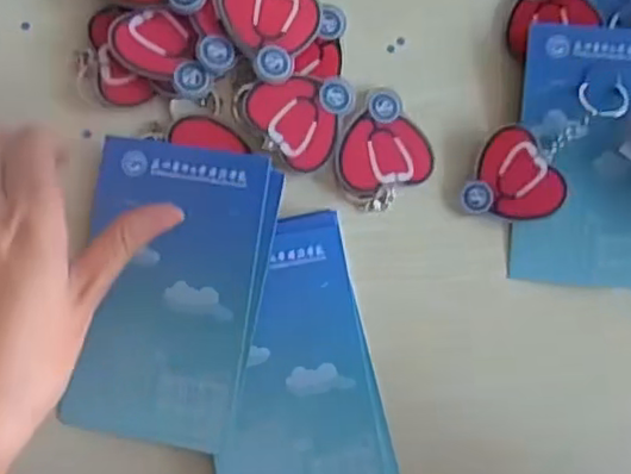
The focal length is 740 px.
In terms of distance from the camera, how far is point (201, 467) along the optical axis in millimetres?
359

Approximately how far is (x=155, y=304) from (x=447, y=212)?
0.16 metres

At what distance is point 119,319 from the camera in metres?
0.34

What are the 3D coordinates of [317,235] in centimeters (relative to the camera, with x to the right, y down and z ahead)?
(0.0, -0.1, 36.5)

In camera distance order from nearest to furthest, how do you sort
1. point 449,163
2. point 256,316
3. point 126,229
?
point 126,229, point 256,316, point 449,163

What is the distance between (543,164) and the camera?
1.294ft

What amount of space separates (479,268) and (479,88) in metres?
0.10

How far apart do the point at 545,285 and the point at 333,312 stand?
0.406ft

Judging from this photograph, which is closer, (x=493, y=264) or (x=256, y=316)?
(x=256, y=316)

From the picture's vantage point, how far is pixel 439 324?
1.301 ft

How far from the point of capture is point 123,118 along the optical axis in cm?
36.0

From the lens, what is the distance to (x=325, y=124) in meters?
0.38

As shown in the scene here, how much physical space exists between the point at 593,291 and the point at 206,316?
21.3cm

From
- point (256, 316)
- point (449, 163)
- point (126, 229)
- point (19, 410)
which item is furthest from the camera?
point (449, 163)

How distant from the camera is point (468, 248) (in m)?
0.40

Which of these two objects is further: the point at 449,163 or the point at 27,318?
the point at 449,163

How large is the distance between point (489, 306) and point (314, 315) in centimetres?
10.2

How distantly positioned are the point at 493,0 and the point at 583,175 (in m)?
0.11

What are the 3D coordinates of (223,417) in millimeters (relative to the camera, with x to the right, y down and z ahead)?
(-44, 84, 347)

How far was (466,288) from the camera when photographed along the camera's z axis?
399 millimetres

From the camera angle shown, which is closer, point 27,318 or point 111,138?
point 27,318

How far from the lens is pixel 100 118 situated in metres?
0.36

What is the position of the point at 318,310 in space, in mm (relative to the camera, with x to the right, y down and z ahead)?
(1, 35, 362)
